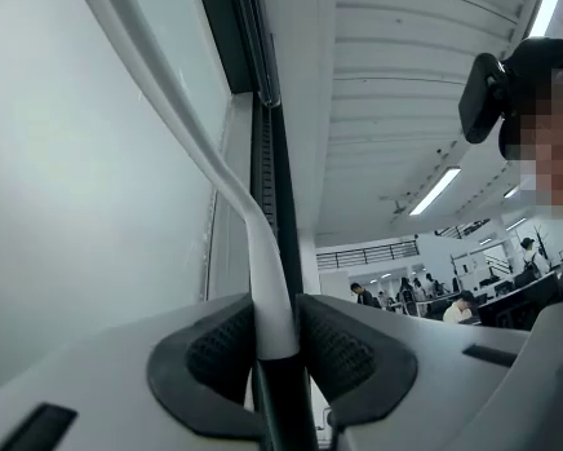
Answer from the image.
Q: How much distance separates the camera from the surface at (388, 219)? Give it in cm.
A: 369.2 cm
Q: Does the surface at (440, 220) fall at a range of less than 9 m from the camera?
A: Yes
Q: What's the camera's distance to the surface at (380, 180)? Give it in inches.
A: 97.3 in
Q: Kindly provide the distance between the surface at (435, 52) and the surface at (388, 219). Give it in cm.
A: 316.0 cm
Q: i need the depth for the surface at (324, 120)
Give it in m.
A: 1.441 m
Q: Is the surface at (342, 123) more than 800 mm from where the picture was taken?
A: Yes
